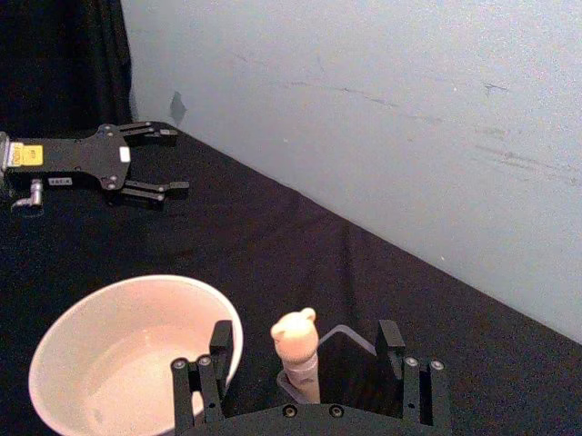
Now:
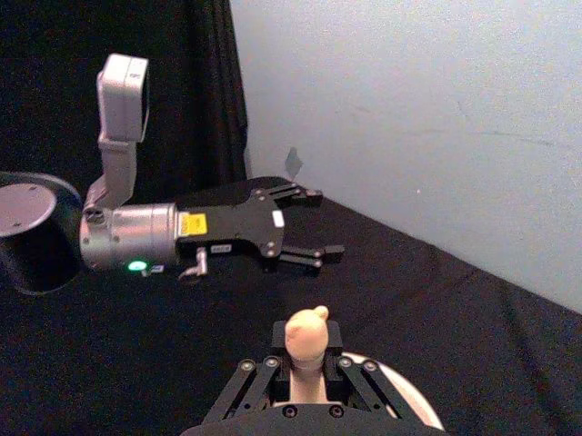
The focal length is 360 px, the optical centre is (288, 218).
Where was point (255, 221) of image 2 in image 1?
[99, 155]
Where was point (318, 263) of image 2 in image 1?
[160, 197]
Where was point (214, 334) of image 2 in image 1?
[67, 270]
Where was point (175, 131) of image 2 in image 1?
[44, 63]
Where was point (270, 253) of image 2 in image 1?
[111, 186]
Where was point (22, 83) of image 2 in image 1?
out of view
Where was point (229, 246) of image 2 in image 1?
[69, 179]
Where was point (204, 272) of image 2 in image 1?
[37, 203]
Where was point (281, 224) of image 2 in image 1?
[127, 160]
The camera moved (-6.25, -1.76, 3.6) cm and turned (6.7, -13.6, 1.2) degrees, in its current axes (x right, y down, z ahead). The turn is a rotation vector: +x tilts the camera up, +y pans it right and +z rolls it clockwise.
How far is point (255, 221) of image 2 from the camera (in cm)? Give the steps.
Match in image 1: (99, 155)
Lens distortion: small
Without the rotation = (99, 155) rotated by (-6.7, 13.6, -1.2) degrees = (198, 204)
Shift in x = 198 - 255 = -57 px
Pixels from centre = 198 - 288 = -90 px
Depth = (focal length · move right - pixels from centre · move ahead) / shift = (360 · (-6.25) - (-90) · 3.6) / (-57) = (-2250 - (-324)) / (-57) = -1926 / (-57) = 33.8 cm
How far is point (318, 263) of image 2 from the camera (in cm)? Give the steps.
Match in image 1: (160, 197)
Lens distortion: small
Without the rotation = (160, 197) rotated by (-6.7, 13.6, -1.2) degrees = (250, 241)
Shift in x = 250 - 318 = -68 px
Pixels from centre = 250 - 288 = -38 px
Depth = (focal length · move right - pixels from centre · move ahead) / shift = (360 · (-6.25) - (-38) · 3.6) / (-68) = (-2250 - (-136.8)) / (-68) = -2113.2 / (-68) = 31.1 cm
